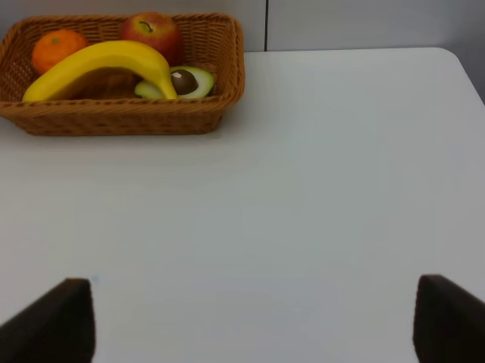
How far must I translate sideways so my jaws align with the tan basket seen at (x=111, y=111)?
Left by 13.0 cm
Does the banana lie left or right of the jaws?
Left
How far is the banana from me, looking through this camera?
Approx. 49.4 cm
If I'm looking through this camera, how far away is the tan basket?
Approx. 44.8 cm
